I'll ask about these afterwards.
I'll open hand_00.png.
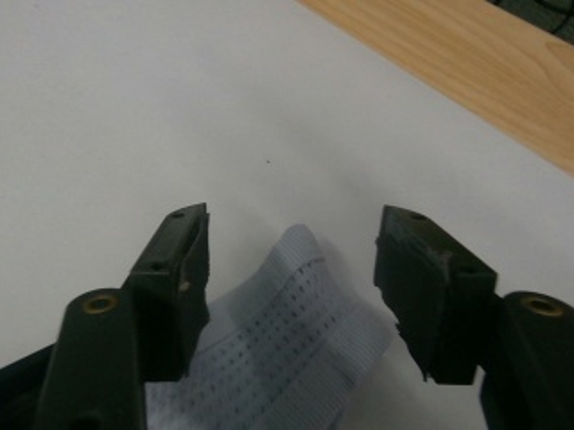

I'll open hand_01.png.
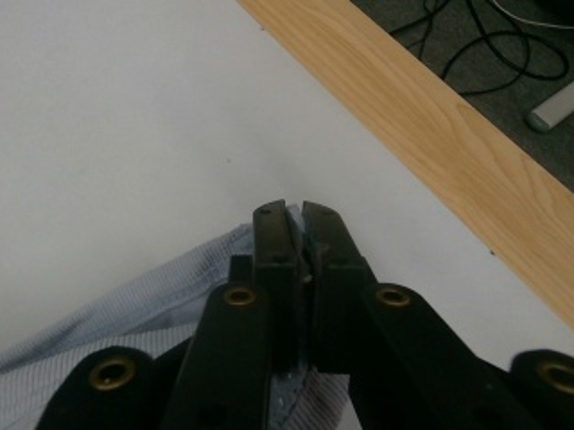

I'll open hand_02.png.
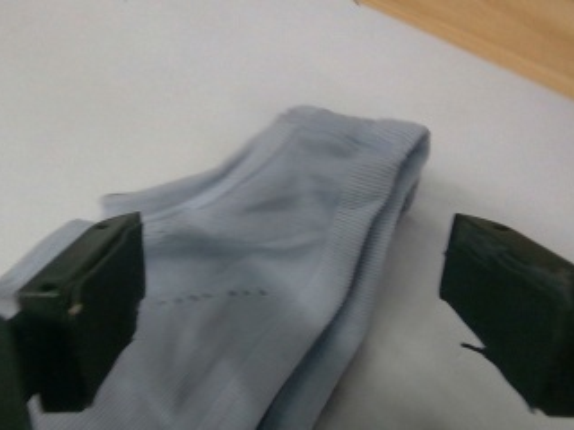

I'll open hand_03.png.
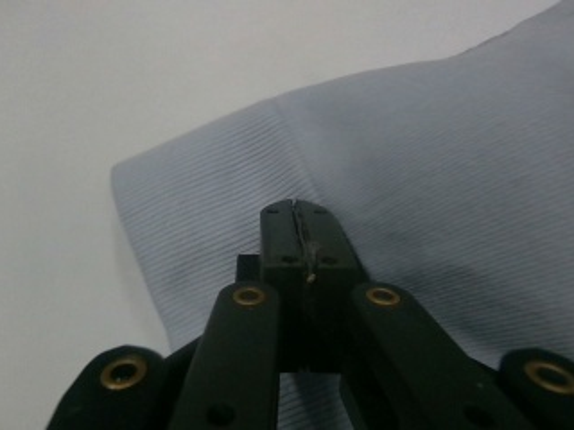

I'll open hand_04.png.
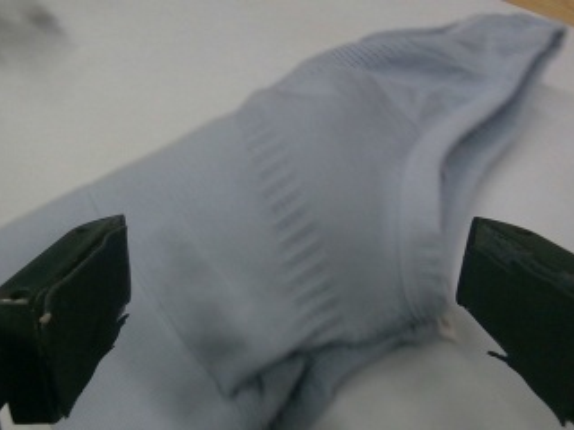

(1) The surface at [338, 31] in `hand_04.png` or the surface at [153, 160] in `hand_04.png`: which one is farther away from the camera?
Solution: The surface at [338, 31] in `hand_04.png`
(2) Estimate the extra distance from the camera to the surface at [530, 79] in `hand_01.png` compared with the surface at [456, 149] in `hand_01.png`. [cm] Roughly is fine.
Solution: 98 centimetres
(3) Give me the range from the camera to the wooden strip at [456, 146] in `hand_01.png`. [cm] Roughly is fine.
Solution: 27 centimetres
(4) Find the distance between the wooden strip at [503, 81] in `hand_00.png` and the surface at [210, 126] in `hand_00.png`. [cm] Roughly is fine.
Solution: 16 centimetres
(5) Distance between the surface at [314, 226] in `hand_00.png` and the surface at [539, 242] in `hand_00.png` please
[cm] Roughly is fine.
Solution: 9 centimetres
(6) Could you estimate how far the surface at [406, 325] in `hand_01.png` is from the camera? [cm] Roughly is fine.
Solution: 7 centimetres
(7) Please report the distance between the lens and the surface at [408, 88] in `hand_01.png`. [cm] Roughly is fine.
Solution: 29 centimetres
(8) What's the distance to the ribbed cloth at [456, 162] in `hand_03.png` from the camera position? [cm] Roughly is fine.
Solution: 11 centimetres
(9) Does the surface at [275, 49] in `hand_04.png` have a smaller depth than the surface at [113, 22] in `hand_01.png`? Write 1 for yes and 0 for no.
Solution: 0
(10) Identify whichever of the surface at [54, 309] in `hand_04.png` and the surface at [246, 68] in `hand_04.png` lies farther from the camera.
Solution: The surface at [246, 68] in `hand_04.png`
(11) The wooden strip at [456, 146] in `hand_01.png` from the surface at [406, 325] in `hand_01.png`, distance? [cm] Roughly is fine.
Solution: 24 centimetres
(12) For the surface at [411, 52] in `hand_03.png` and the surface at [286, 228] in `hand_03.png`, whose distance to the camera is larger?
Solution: The surface at [411, 52] in `hand_03.png`
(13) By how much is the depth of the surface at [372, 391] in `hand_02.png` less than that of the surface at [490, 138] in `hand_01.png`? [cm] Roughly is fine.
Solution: 15 centimetres
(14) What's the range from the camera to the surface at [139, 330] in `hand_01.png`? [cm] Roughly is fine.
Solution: 17 centimetres
